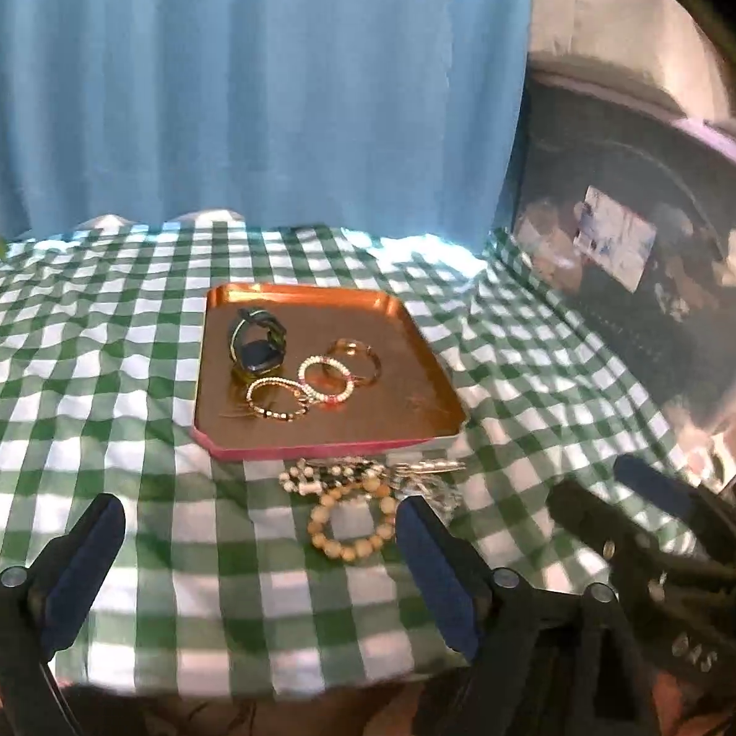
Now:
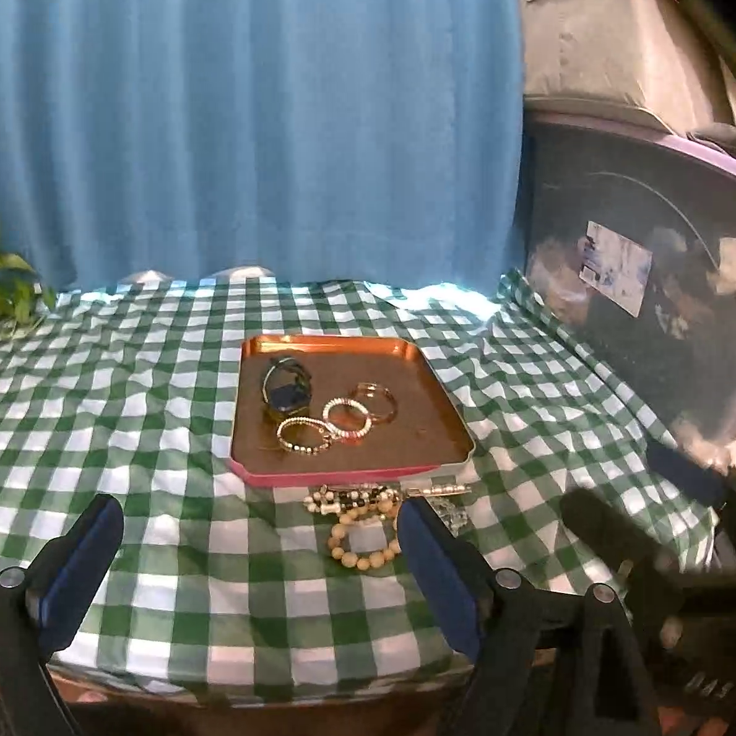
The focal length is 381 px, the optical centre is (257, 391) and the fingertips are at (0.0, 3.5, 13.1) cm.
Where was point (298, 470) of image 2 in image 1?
[271, 440]
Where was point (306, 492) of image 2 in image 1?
[281, 467]
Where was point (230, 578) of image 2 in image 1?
[197, 571]
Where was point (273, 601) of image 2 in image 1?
[247, 598]
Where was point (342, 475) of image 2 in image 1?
[322, 447]
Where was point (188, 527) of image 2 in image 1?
[147, 511]
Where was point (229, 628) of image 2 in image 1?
[200, 630]
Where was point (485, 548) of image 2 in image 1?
[480, 532]
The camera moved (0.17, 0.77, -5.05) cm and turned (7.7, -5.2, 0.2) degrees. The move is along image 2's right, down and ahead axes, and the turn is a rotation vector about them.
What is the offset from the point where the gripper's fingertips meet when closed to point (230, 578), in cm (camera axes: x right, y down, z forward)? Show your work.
Same point in image 1: (197, 571)
Lens distortion: large, but it has little effect on this depth
With the camera's turn undone = (197, 571) rotated by (-7.7, 5.2, -0.2) degrees = (230, 636)
Disparity in y = 636 - 578 = 58 px
Pixels from centre = 636 - 391 = 245 px
Depth = (focal length · move down - pixels from centre · move ahead) / disparity = (381 · 0.77 - 245 · (-5.05)) / 58 = (293.37 - (-1237.25)) / 58 = 1530.62 / 58 = 26.4 cm
Right of the camera ≈ -2.1 cm
Down from the camera ≈ 14.2 cm
From the fingertips = (right, down, depth) - fingertips = (-2.1, 14.2, 26.4) - (0.0, 3.5, 13.1) = (-2.1, 10.7, 13.3) cm
Between the fingers? no
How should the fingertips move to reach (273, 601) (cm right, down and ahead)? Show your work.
Same point in image 1: (247, 598)
Lens distortion: large, but it has little effect on this depth
With the camera's turn undone = (247, 598) rotated by (-7.7, 5.2, -0.2) degrees = (283, 670)
Disparity in y = 670 - 601 = 69 px
Pixels from centre = 670 - 391 = 279 px
Depth = (focal length · move down - pixels from centre · move ahead) / disparity = (381 · 0.77 - 279 · (-5.05)) / 69 = (293.37 - (-1408.95)) / 69 = 1702.32 / 69 = 24.7 cm
Right of the camera ≈ 1.1 cm
Down from the camera ≈ 15.3 cm
From the fingertips = (right, down, depth) - fingertips = (1.1, 15.3, 24.7) - (0.0, 3.5, 13.1) = (1.1, 11.8, 11.6) cm
Between the fingers? no
